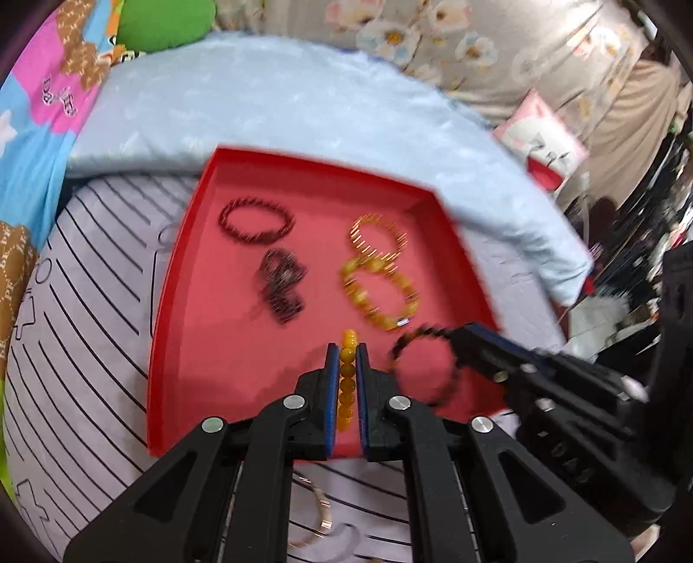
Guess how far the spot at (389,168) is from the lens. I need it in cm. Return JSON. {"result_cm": 30.4}
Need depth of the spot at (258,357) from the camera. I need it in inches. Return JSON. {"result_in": 6.5}
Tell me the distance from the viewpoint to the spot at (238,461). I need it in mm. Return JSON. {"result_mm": 63}
